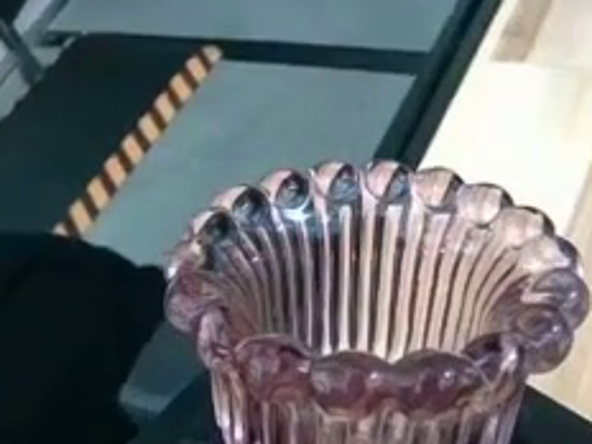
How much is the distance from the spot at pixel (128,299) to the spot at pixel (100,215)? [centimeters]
approx 114.9 centimeters
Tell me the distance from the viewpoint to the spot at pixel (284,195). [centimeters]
The depth is 9.1 centimeters.
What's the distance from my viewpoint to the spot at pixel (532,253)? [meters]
Estimated at 0.082 meters.
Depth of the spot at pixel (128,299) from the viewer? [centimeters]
Roughly 59.4 centimeters.
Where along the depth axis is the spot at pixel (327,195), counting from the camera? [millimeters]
I'd estimate 92 millimeters.
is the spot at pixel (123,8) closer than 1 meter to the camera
No
